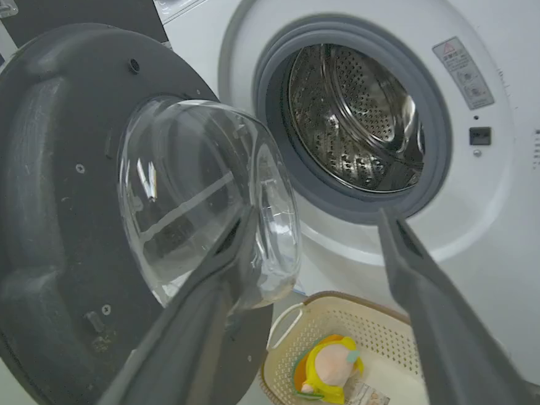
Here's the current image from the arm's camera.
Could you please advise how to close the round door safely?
Clear the opening, then push gently until it latches.
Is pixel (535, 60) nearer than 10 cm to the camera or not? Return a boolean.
false
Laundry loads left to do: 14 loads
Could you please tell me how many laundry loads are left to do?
There are 14 loads left to do.
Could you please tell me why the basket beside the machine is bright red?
The basket is actually cream or beige, not bright red.
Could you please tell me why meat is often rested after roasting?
Resting helps the meat keep more of its juices when it is sliced.
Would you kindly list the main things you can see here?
Washing machine, open door, basket, plush toy, gripper fingers
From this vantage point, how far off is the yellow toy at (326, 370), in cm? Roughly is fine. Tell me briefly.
Approximately 53 cm.
